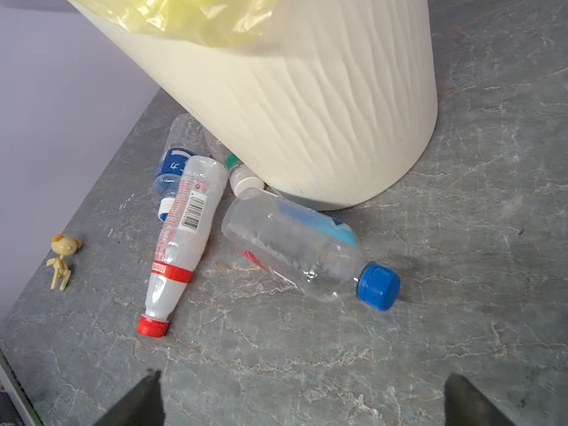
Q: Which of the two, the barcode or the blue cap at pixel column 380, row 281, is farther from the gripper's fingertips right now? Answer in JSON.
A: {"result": "barcode"}
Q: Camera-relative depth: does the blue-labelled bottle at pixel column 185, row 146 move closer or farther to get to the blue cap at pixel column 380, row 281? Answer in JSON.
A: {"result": "closer"}
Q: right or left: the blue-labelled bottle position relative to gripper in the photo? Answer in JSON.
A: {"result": "left"}
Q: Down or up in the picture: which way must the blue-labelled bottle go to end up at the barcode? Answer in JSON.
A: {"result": "down"}
